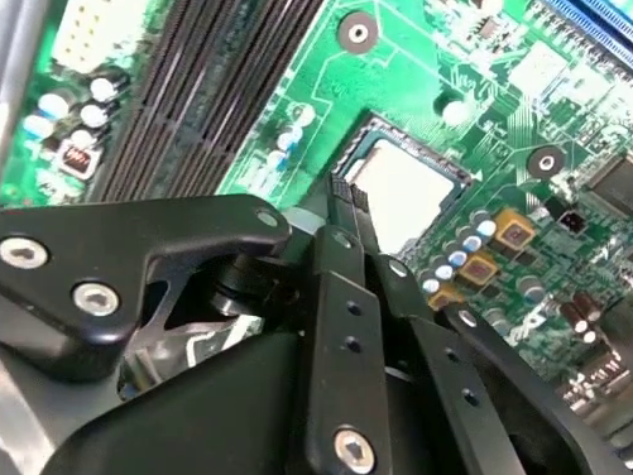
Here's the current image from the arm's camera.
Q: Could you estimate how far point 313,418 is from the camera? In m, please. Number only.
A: 0.064
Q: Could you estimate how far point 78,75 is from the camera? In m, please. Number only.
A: 0.153
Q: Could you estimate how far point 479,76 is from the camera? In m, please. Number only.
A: 0.153
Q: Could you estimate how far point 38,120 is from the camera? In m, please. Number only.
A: 0.155
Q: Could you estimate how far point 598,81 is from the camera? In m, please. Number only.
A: 0.153
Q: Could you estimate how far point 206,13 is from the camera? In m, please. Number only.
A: 0.140
